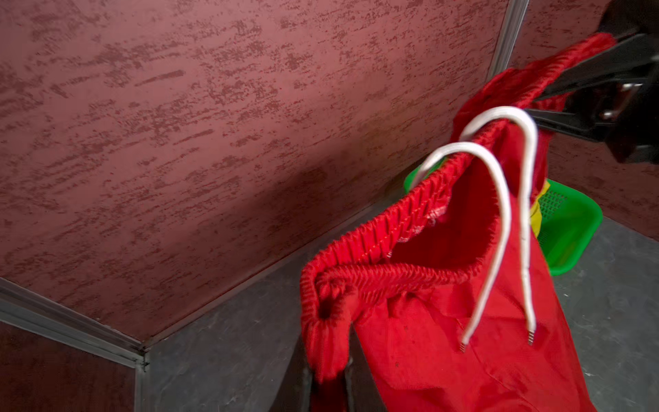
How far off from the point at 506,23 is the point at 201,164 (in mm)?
847

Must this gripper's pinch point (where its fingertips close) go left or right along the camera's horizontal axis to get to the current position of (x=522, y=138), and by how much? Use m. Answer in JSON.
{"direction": "right", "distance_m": 0.130}

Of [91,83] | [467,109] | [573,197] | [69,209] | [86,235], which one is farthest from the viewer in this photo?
[573,197]

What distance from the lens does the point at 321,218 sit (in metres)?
0.673

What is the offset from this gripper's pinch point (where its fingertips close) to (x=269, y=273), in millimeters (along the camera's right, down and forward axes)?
(-157, 125, 540)

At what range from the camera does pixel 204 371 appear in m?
0.498

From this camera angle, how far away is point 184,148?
39.1cm

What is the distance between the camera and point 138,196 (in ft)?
1.297

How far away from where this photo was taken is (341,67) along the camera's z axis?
0.453 meters

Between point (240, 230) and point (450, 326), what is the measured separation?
0.469 metres

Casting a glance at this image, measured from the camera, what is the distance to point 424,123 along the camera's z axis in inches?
26.73

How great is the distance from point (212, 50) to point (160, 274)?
1.424 feet

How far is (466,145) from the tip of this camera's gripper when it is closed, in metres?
0.125

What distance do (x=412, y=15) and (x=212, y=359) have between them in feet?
2.638

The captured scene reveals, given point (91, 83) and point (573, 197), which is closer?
point (91, 83)

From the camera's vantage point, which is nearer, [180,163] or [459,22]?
[180,163]

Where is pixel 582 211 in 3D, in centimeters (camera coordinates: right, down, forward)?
(58.2, 1.5, 52.6)

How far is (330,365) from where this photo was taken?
7.0 centimetres

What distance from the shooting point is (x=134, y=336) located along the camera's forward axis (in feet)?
1.831

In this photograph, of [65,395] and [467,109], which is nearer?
[467,109]

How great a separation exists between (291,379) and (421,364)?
0.154 metres

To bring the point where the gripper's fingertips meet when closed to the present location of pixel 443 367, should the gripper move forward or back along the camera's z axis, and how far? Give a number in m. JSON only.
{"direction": "forward", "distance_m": 0.093}

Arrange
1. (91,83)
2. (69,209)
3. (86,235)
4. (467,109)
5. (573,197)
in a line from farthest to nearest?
(573,197) > (86,235) > (69,209) > (91,83) > (467,109)

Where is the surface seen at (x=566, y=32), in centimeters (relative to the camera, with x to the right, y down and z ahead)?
(58.4, -39.1, 56.2)

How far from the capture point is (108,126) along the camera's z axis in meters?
0.326

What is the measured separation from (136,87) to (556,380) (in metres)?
0.572

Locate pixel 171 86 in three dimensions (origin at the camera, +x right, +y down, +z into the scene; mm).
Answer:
(-226, -161, 337)
